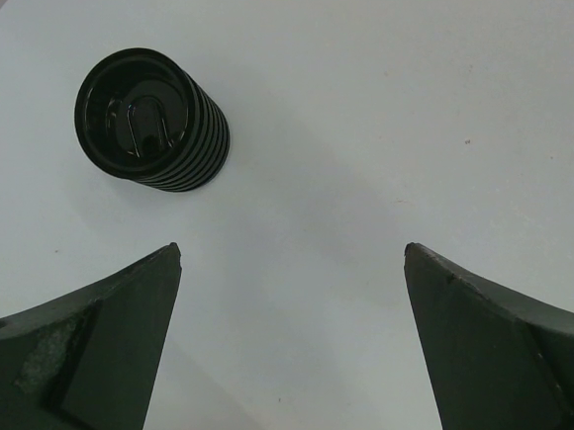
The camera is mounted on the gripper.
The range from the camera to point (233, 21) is 13.8 in.
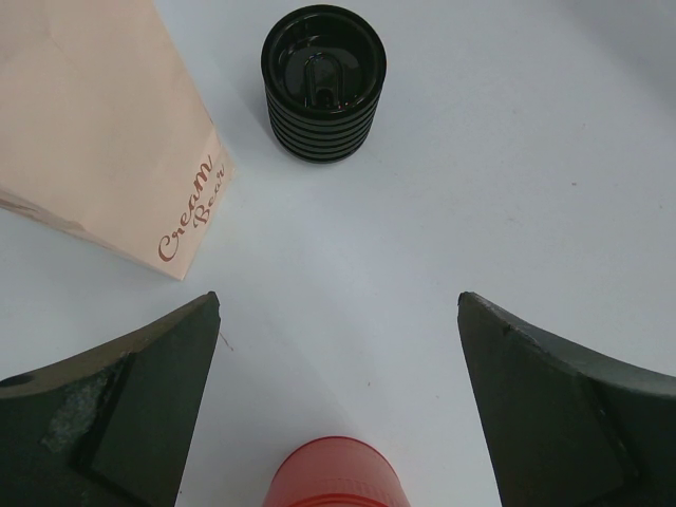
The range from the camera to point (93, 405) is 2.9 in.
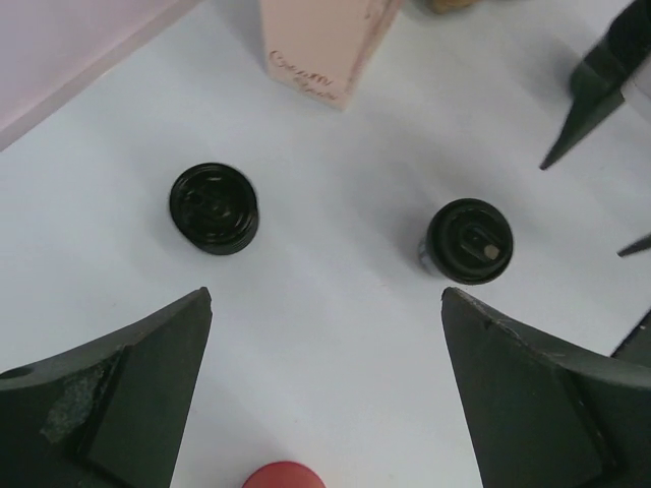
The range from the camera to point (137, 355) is 3.6 in.
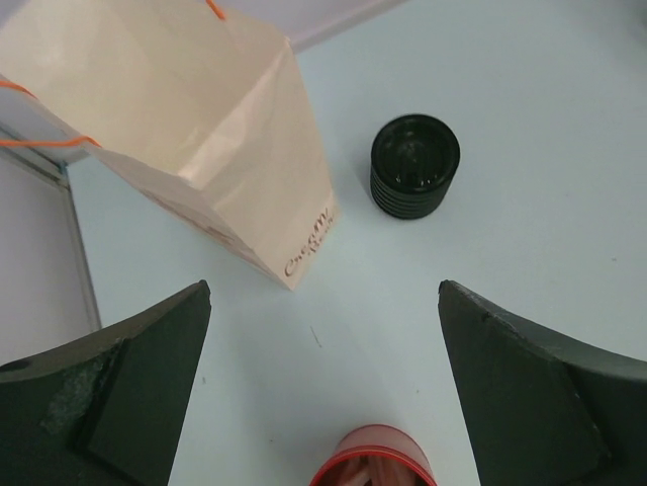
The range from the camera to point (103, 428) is 3.1 in.
